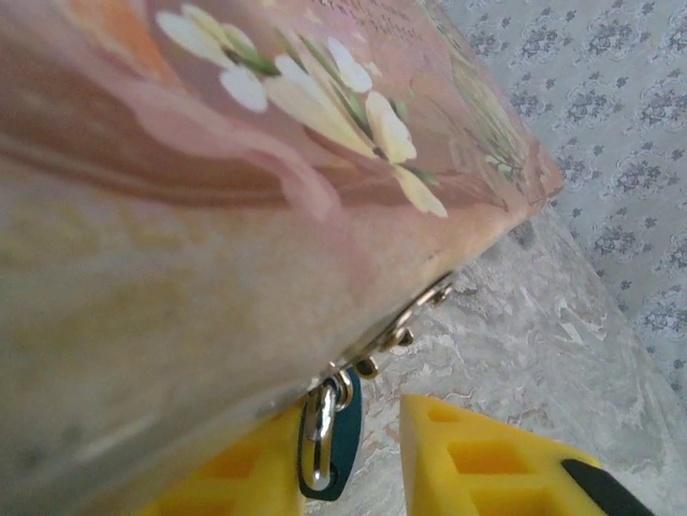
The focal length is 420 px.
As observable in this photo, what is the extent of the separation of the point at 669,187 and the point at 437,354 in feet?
1.67

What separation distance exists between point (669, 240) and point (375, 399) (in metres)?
0.56

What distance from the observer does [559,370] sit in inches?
11.25

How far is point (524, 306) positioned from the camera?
30.0cm

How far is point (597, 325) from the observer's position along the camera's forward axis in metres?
0.41

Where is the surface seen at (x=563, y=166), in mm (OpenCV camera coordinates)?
(304, -131, 594)

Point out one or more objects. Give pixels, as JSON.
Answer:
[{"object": "padlock", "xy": [341, 452]}, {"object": "pink pouch", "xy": [215, 215]}]

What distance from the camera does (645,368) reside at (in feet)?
1.51

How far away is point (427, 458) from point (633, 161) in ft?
2.03

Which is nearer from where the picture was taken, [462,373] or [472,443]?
[472,443]

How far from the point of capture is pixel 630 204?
551mm

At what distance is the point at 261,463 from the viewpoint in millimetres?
63

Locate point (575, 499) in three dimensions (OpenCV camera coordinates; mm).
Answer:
(29, 31, 54)

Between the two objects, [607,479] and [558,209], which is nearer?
[607,479]

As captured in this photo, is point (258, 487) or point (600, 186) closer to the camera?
point (258, 487)

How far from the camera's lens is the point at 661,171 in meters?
0.53

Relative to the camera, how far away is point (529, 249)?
38.1 centimetres

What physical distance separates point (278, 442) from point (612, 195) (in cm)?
62.6
